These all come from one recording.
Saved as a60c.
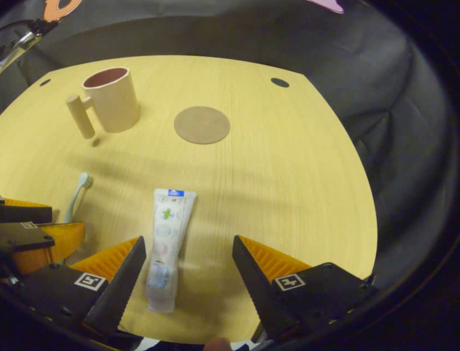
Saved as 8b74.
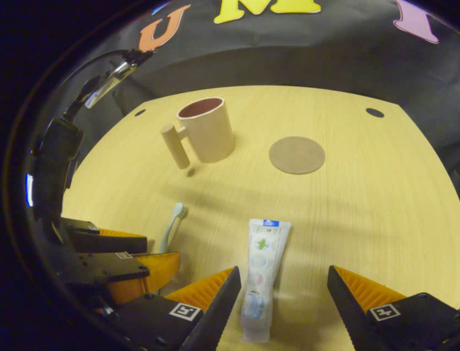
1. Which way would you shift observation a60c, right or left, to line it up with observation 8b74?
Right.
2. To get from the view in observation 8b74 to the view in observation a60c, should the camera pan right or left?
Right.
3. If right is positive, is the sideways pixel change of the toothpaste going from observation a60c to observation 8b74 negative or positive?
Positive.
